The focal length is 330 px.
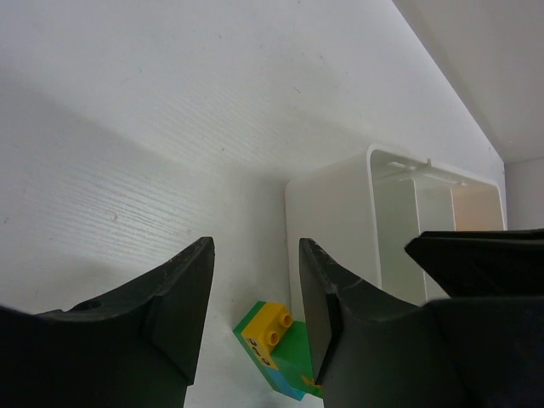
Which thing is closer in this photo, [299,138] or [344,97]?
[299,138]

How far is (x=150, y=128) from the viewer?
21.3 cm

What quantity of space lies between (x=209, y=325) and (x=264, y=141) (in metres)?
0.150

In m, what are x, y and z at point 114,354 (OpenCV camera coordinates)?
(-0.027, 0.025, 0.056)

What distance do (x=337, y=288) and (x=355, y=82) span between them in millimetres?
355

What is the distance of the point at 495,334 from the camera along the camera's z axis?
0.032m

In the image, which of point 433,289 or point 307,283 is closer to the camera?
point 307,283

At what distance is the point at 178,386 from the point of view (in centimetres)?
9.3

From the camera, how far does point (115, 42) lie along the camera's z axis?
205 mm

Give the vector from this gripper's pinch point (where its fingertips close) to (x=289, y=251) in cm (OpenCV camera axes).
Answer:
(1.9, 1.8, 12.1)

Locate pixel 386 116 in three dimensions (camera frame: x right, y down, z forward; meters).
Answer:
(0.146, -0.119, 0.429)

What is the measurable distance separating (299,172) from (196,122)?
10.5 cm

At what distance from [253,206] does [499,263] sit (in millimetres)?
165

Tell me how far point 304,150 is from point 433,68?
15.88 inches

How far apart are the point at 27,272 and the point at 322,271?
149mm

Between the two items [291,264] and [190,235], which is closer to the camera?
[190,235]

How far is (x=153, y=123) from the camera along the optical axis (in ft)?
0.706

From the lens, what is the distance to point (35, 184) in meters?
0.168

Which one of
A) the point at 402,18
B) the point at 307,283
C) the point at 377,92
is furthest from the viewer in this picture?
the point at 402,18

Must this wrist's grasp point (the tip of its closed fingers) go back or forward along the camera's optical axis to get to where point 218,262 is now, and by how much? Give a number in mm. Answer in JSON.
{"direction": "forward", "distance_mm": 85}

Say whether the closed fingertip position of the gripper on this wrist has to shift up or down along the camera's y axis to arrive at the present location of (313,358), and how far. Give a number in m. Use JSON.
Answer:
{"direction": "down", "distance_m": 0.034}

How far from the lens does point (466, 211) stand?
1.358 ft

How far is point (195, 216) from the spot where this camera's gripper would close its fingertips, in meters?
0.091

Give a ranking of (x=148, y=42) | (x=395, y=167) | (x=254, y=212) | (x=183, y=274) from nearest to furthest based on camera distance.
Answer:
(x=183, y=274)
(x=148, y=42)
(x=254, y=212)
(x=395, y=167)

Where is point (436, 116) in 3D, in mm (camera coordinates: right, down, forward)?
(270, -152, 547)

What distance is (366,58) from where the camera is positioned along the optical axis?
415mm

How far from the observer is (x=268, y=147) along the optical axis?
0.281 meters
